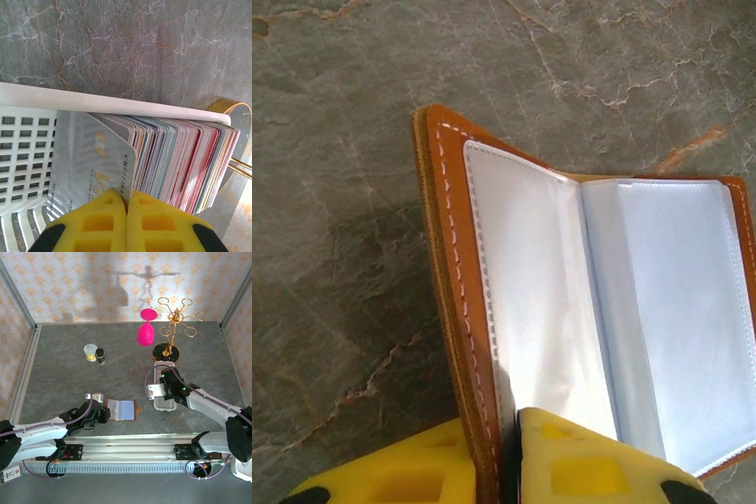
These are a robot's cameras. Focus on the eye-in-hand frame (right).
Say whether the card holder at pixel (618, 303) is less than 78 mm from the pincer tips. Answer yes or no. Yes.
